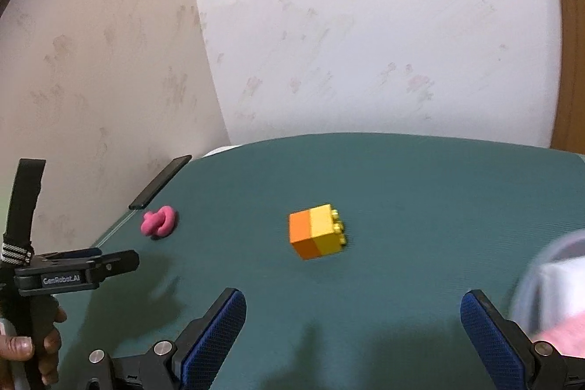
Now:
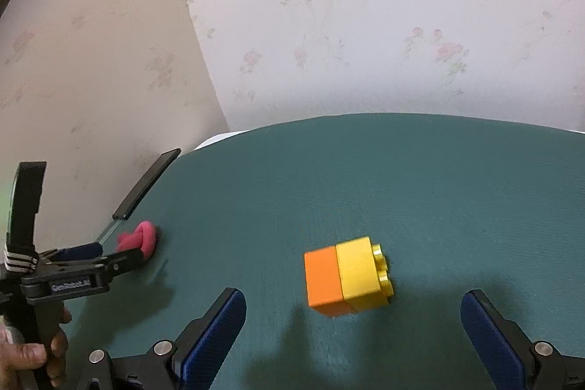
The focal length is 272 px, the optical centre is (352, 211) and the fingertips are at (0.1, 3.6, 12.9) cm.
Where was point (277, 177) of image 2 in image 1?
[271, 177]
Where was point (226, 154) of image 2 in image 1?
[229, 161]
